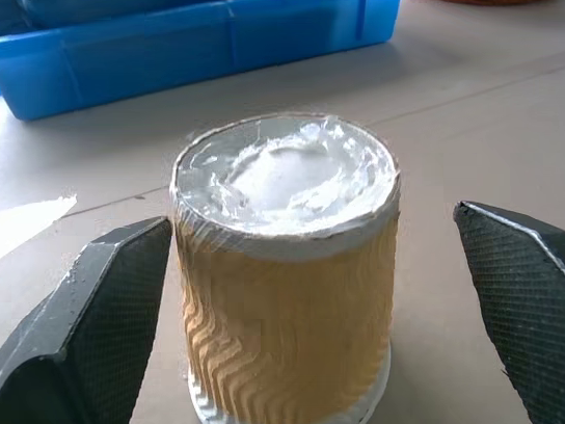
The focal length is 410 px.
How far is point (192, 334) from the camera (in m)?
0.108
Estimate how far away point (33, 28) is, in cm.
29.4
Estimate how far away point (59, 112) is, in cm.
31.0
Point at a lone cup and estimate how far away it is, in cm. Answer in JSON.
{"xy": [287, 284], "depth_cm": 8.6}
